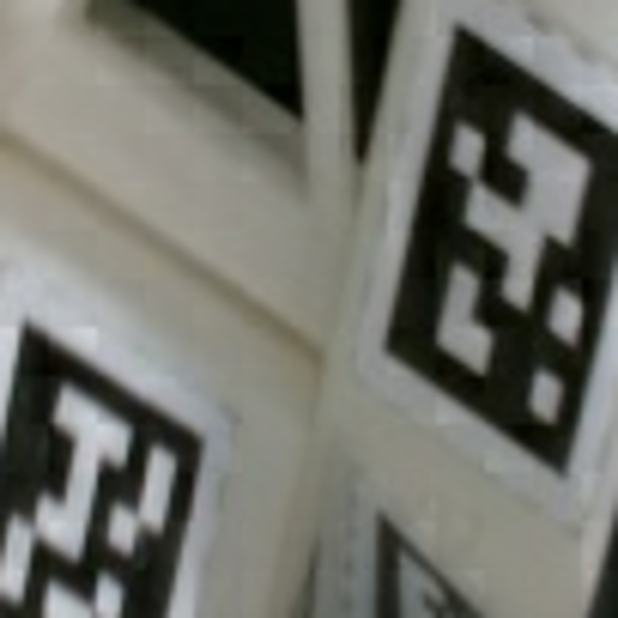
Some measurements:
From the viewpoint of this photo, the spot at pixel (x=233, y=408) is 0.099m away.
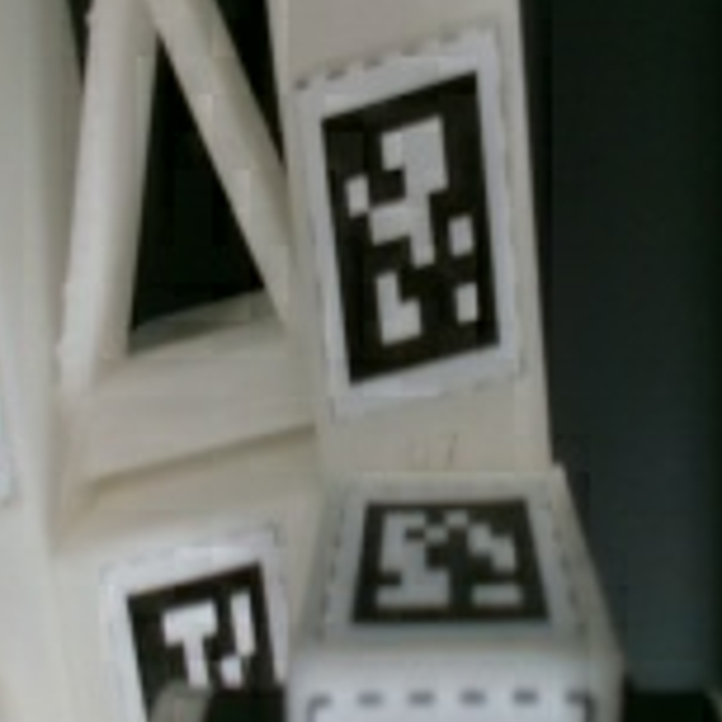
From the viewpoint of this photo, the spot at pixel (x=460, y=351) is 0.096m away.
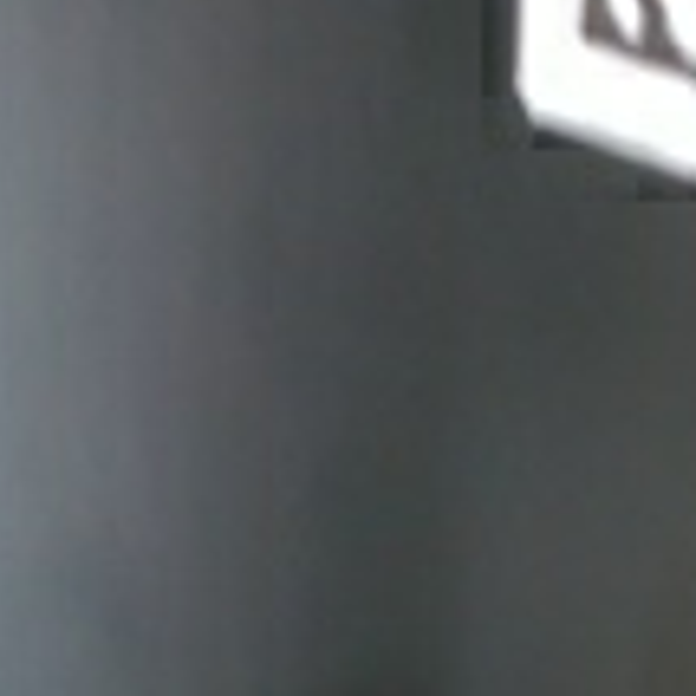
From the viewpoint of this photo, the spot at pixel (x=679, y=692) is 0.176m away.
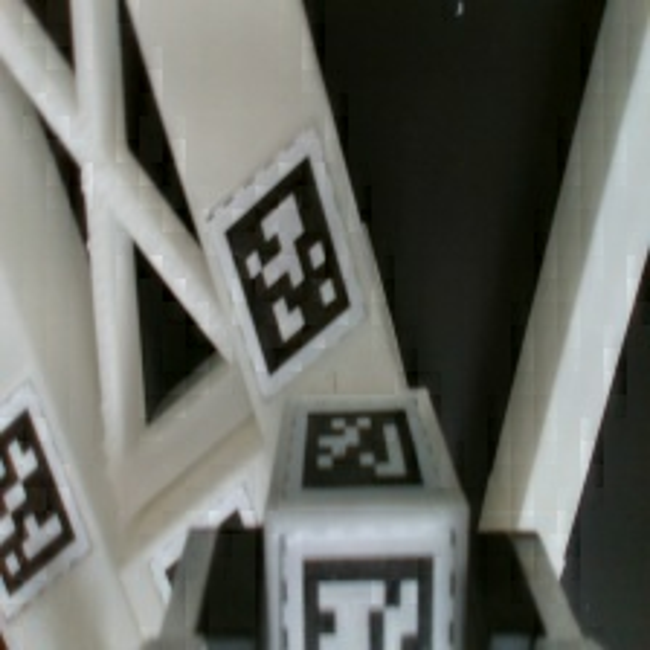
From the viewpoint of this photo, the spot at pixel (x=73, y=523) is 0.104m away.
